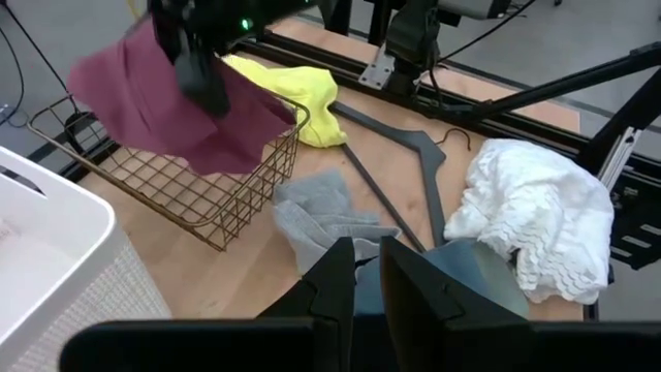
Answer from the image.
Where does the basket seen at column 76, row 283 sit relative to the end effector, in its frame, along all three axes?
A: 17.4 centimetres to the right / 7.3 centimetres up / 8.0 centimetres forward B: 17.4 centimetres to the left / 7.3 centimetres up / 8.0 centimetres forward C: 17.4 centimetres to the right / 7.3 centimetres down / 8.0 centimetres forward D: 17.4 centimetres to the left / 7.3 centimetres down / 8.0 centimetres forward
Answer:
D
